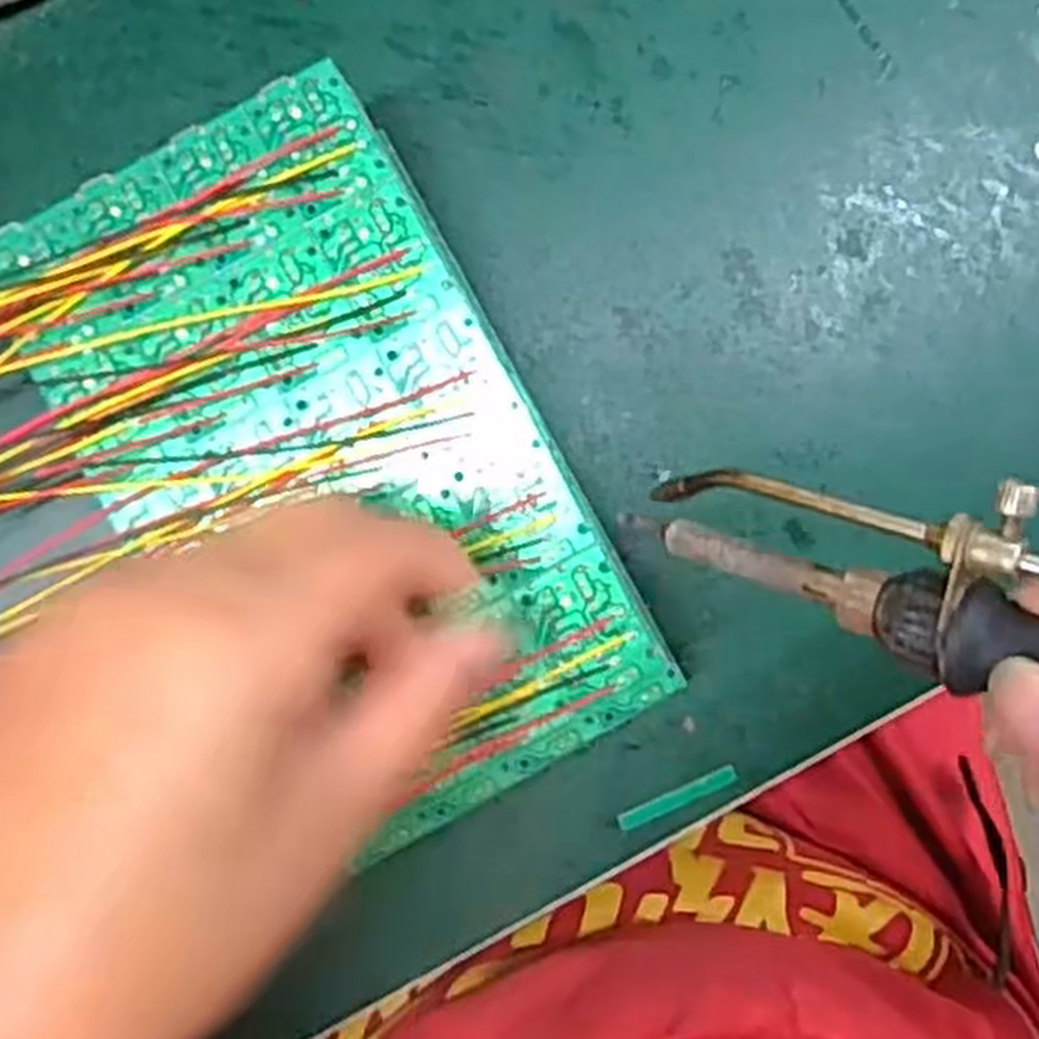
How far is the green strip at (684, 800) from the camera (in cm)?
30.8
